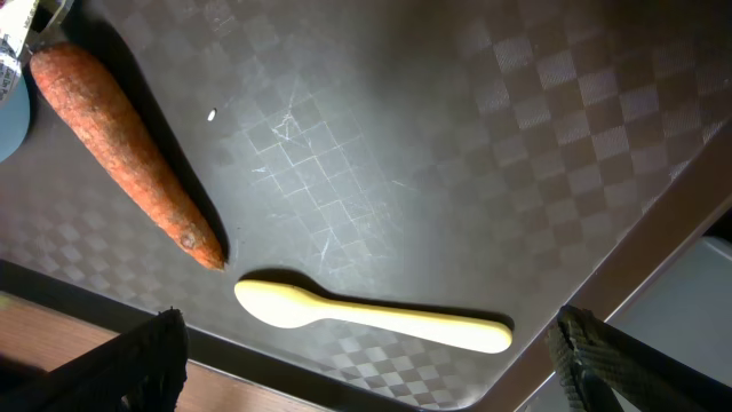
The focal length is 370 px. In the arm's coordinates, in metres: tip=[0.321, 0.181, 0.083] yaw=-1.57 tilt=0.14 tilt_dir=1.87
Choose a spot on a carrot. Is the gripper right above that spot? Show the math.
Carrot: pixel (85, 96)
Spot straight below the gripper: (389, 190)
Error right in the picture ≈ -0.125 m
Error up in the picture ≈ 0.045 m
Picture right, in the arm's axes = (cos(yaw), sin(yaw)) = (cos(-1.57), sin(-1.57)) = (0.001, -1.000)
Picture up, in the arm's axes = (-sin(yaw), cos(yaw)) = (1.000, 0.001)
Move = error right × picture right + error up × picture up = -0.125 × (0.001, -1.000) + 0.045 × (1.000, 0.001) = (0.045, 0.125) m
Target = tip + move = (0.321, 0.181) + (0.045, 0.125) = (0.366, 0.306) m
Distance to move = √(0.045² + 0.125²) = 0.133 m
Lined up (within 0.02 m)? 0.133 ≥ 0.02, so no
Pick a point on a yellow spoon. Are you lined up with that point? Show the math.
Yellow spoon: pixel (280, 303)
Spot straight below the gripper: (389, 190)
Error right in the picture ≈ -0.060 m
Error up in the picture ≈ -0.075 m
Picture right, in the arm's axes = (cos(yaw), sin(yaw)) = (cos(-1.57), sin(-1.57)) = (0.001, -1.000)
Picture up, in the arm's axes = (-sin(yaw), cos(yaw)) = (1.000, 0.001)
Move = error right × picture right + error up × picture up = -0.060 × (0.001, -1.000) + (-0.075) × (1.000, 0.001) = (-0.075, 0.060) m
Target = tip + move = (0.321, 0.181) + (-0.075, 0.060) = (0.246, 0.241) m
Distance to move = √((-0.075)² + 0.060²) = 0.096 m
Lined up (within 0.02 m)? 0.096 ≥ 0.02, so no
